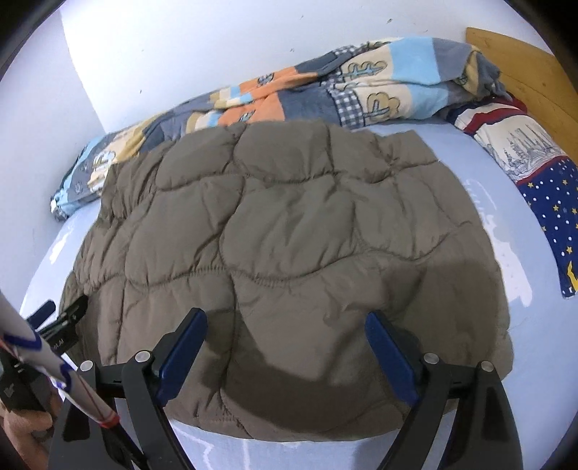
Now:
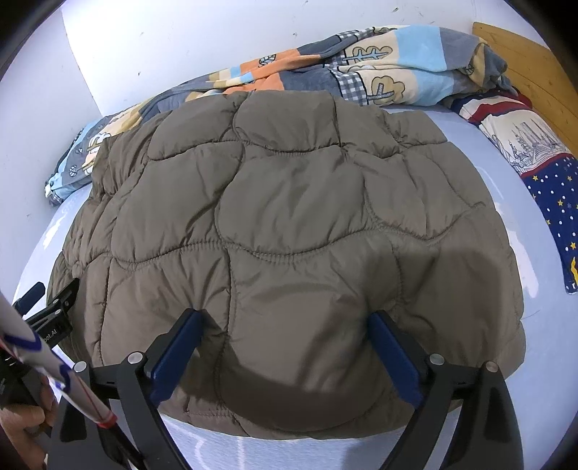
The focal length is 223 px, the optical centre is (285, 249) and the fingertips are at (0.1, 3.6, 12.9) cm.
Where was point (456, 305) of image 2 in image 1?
[440, 317]
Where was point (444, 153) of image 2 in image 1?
[433, 173]
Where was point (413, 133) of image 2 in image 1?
[405, 155]
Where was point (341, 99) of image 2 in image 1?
[335, 125]
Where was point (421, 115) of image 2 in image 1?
[413, 136]
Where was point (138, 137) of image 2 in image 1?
[145, 165]
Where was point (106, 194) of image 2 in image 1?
[116, 218]
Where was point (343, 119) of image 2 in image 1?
[336, 147]
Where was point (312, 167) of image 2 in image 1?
[307, 197]
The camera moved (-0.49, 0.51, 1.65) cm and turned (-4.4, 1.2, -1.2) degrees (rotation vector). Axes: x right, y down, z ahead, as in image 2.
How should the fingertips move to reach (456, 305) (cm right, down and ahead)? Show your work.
Match in image 1: (440, 317)
Lens distortion: too large to triangulate
Estimated depth ≈ 9.4 cm
Right of the camera ≈ 9.6 cm
Down from the camera ≈ 3.1 cm
Offset = (right, down, depth) − fingertips = (9.6, 3.1, 9.4) − (0.1, 3.6, 12.9) = (9.5, -0.5, -3.5) cm
Would closing now pinch that exact spot? no
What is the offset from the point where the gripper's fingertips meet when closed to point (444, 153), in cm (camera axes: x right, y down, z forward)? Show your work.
Match in image 1: (433, 173)
Lens distortion: too large to triangulate
Estimated depth ≈ 16.1 cm
Right of the camera ≈ 15.5 cm
Down from the camera ≈ -9.4 cm
Offset = (right, down, depth) − fingertips = (15.5, -9.4, 16.1) − (0.1, 3.6, 12.9) = (15.4, -13.0, 3.2) cm
Would closing now pinch that exact spot? no
